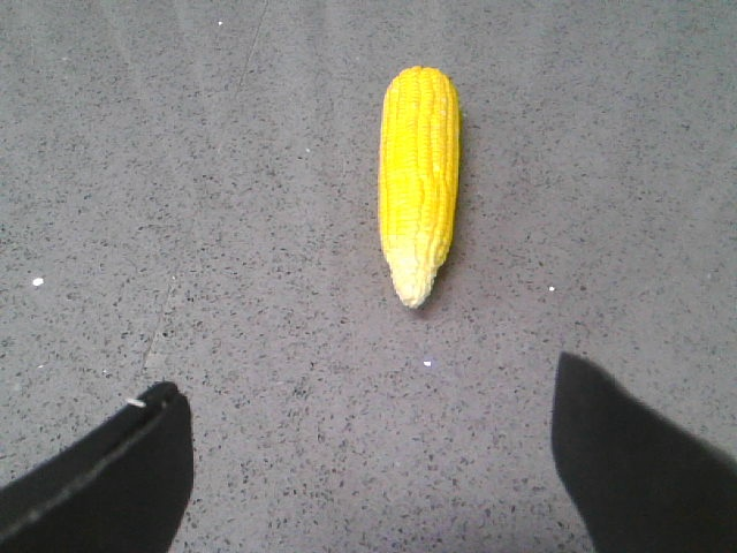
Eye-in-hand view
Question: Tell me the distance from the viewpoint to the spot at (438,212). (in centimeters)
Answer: 31.1cm

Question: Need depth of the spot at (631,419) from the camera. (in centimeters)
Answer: 9.0cm

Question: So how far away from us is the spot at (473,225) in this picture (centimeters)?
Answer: 35.5cm

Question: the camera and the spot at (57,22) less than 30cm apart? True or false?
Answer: false

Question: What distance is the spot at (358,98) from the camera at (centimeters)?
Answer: 43.8cm

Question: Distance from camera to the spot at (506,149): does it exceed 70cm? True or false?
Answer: false

